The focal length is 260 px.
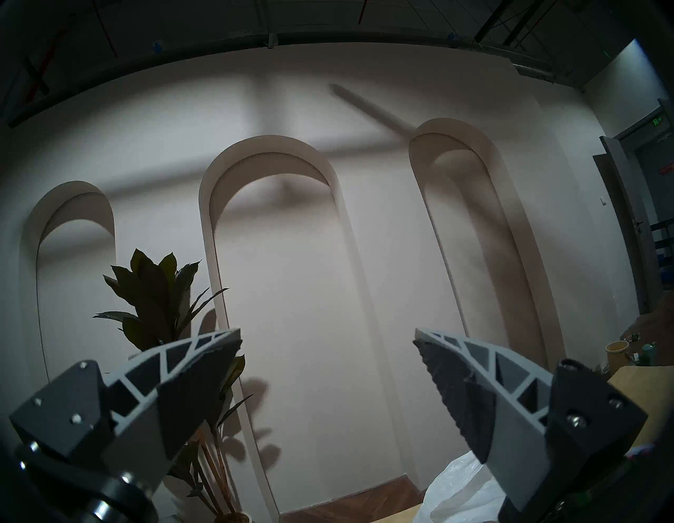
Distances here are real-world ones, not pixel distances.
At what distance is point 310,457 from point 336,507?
33.1 centimetres

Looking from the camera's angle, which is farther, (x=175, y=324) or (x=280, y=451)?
(x=280, y=451)

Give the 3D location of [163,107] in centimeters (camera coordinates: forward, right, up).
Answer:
(143.8, -108.1, 97.5)

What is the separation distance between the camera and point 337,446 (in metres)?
1.381

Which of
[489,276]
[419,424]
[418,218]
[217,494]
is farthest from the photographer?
[489,276]

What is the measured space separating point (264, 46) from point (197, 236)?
148.6 centimetres

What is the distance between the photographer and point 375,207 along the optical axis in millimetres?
1504

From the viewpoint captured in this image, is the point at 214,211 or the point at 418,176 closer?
the point at 214,211

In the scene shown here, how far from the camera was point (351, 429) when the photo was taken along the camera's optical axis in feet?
4.632

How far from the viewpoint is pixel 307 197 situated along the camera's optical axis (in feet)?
5.411

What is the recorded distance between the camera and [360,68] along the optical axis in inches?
67.90

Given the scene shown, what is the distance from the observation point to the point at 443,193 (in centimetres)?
182.7

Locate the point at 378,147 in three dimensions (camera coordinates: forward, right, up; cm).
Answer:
(159.5, 29.4, 71.9)

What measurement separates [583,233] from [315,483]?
2.669 meters

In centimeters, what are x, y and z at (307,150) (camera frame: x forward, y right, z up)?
(157.4, -15.5, 68.8)

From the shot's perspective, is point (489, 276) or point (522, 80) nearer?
point (489, 276)

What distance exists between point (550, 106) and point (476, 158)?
1735 mm

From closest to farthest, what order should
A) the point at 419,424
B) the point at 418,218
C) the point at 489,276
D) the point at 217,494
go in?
the point at 217,494 → the point at 419,424 → the point at 418,218 → the point at 489,276

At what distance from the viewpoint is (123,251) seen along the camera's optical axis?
1.230 m

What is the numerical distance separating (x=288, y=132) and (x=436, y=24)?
2700mm

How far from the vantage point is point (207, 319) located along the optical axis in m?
1.227

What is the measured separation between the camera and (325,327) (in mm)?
1505

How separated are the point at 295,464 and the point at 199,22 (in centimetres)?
365.6
